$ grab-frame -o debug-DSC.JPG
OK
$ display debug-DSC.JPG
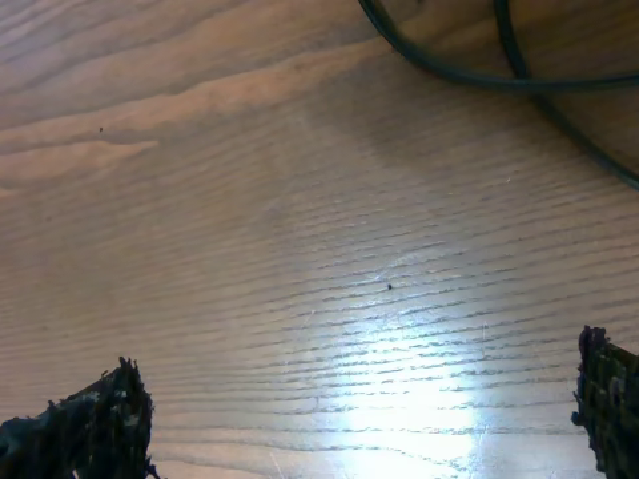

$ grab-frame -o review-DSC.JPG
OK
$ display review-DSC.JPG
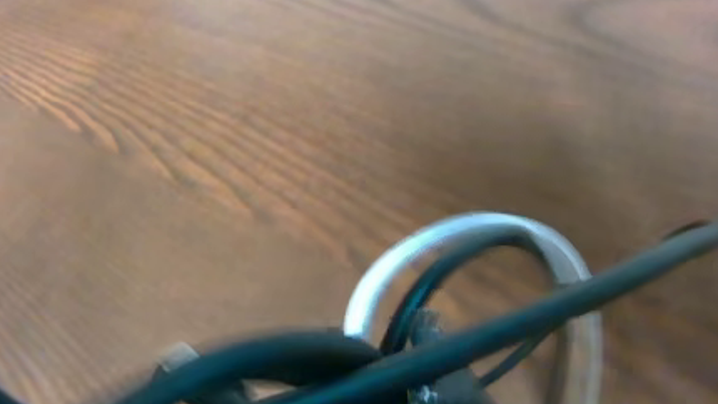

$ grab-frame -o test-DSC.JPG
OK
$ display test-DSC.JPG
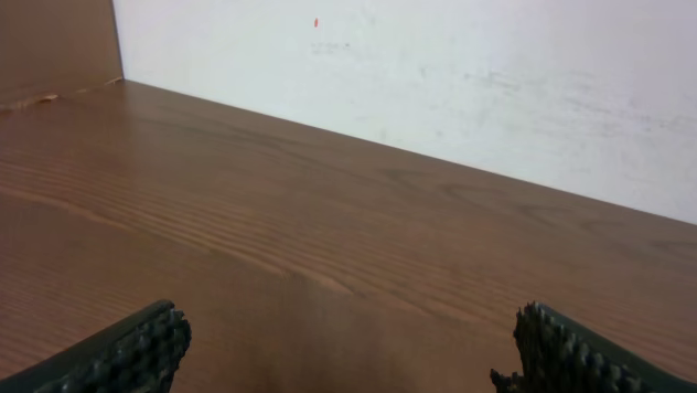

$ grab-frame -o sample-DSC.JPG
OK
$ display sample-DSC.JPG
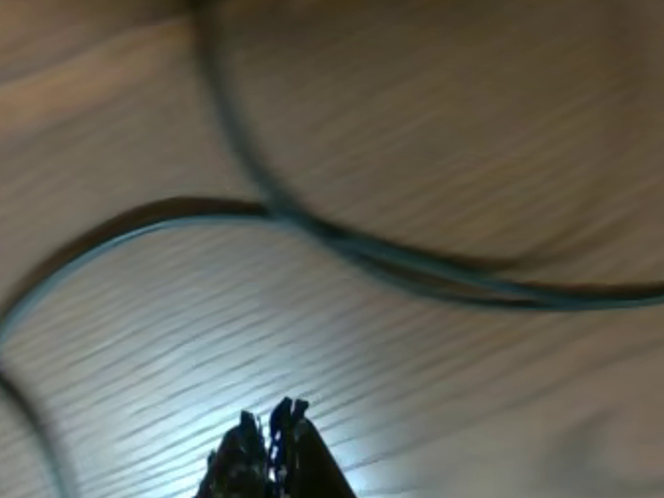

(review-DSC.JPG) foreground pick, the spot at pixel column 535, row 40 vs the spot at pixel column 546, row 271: The spot at pixel column 546, row 271
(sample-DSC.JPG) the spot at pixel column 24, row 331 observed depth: 21.6 cm
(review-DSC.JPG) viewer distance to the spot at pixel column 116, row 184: 44.0 cm
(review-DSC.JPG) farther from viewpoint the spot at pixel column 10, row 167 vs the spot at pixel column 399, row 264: The spot at pixel column 10, row 167
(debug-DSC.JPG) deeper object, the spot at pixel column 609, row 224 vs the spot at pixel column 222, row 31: The spot at pixel column 222, row 31
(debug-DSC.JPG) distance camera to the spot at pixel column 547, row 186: 16.0 cm
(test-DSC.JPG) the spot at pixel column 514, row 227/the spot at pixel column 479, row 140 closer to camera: The spot at pixel column 514, row 227
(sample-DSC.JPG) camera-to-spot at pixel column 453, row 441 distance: 24.7 cm
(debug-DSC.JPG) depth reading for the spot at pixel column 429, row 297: 18.3 cm
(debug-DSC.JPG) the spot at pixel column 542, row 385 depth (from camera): 17.1 cm
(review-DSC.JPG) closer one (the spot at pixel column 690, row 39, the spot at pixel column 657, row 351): The spot at pixel column 657, row 351
